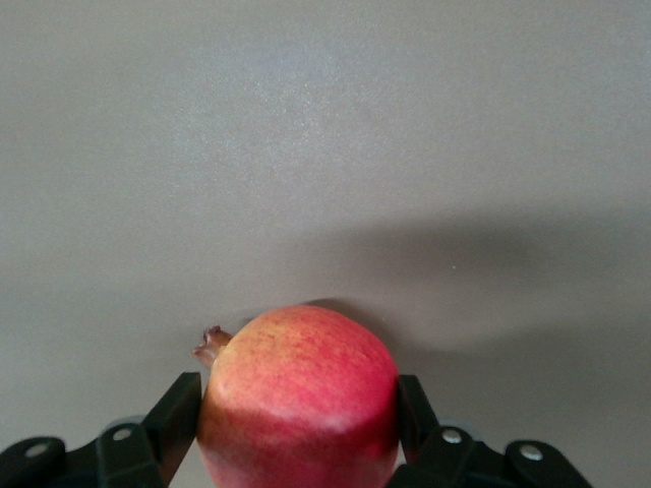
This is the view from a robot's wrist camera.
[request] So how far is the red apple at column 299, row 395 from the spot at pixel column 233, row 95 (cm)?
[reply] 13.3 cm
[request] What depth does the camera see the red apple at column 299, row 395 at (cm)?
[reply] 12.8 cm
[request] From the viewpoint of this shot, is the spot at pixel column 223, row 210 under 8 cm away?
[reply] no
